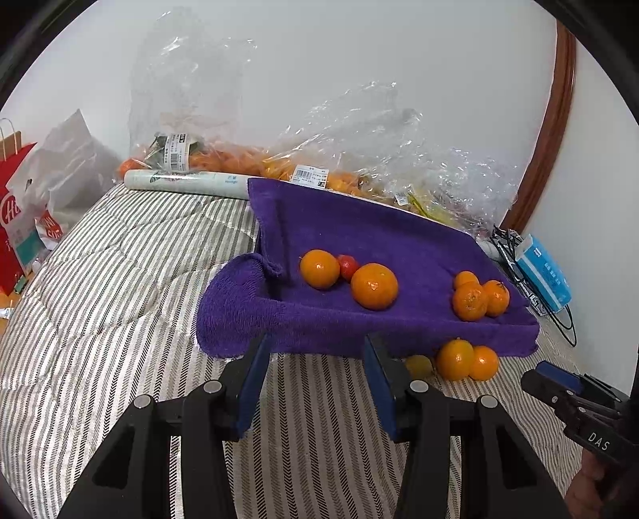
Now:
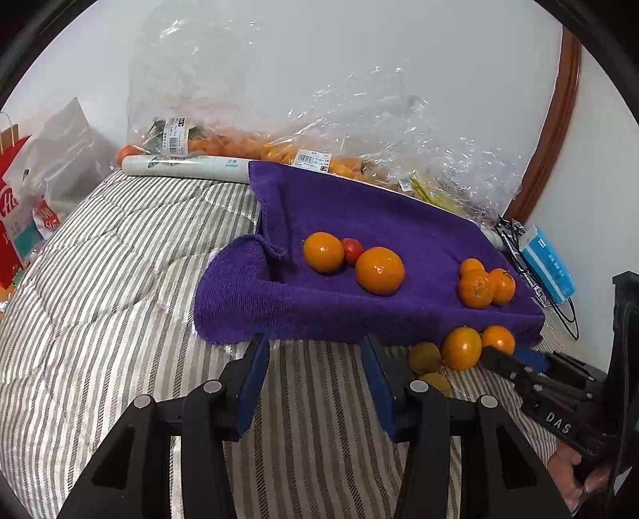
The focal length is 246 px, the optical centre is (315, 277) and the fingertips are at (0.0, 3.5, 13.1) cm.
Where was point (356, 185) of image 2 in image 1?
[353, 201]
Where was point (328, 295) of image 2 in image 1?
[324, 311]
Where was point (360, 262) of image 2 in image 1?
[355, 278]
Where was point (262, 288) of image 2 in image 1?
[261, 305]
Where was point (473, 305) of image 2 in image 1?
[467, 317]
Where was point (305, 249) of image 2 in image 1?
[302, 266]
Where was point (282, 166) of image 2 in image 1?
[280, 183]
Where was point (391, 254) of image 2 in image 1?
[385, 270]
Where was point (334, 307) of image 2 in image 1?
[330, 322]
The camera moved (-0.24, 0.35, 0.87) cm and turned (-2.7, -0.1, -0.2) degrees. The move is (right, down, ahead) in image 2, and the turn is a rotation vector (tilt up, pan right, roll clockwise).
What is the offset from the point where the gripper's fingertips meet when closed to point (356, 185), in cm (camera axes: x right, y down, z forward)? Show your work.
Match in image 1: (353, 201)
Lens distortion: small
Corrected for the turn = (353, 201) rotated by (2.7, 0.1, 0.2) degrees = (354, 188)
Disparity in y = 188 - 185 = 3 px, too small to triangulate
Depth by eye ~ 29.8 cm
Right of the camera ~ 5.4 cm
Down from the camera ~ -11.8 cm
From the fingertips = (right, down, depth) - fingertips = (5.4, -11.8, 29.8) - (0.0, 3.5, 13.1) = (5.4, -15.3, 16.7) cm
Between the fingers? no
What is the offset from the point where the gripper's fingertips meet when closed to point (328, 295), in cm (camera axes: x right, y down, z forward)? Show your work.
Match in image 1: (324, 311)
Lens distortion: small
Corrected for the turn = (324, 311) rotated by (2.7, 0.1, 0.2) degrees = (324, 299)
Disparity in x = 324 - 328 = -4 px, too small to triangulate
Depth by eye ~ 14.2 cm
Right of the camera = (x - centre x) * depth / focal length = (328 - 315) * 14.2 / 246 = 0.8 cm
Down from the camera = (y - centre y) * depth / focal length = (295 - 277) * 14.2 / 246 = 1.0 cm
From the fingertips = (right, down, depth) - fingertips = (0.8, 1.0, 14.2) - (0.0, 3.5, 13.1) = (0.8, -2.5, 1.1) cm
Between the fingers? no
